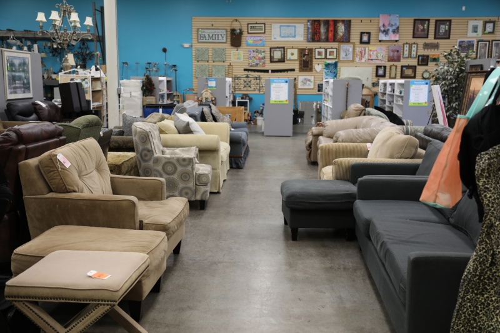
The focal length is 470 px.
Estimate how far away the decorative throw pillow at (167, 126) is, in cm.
606.6
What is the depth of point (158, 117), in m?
6.348
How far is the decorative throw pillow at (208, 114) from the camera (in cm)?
787.5
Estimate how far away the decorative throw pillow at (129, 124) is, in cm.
574.6
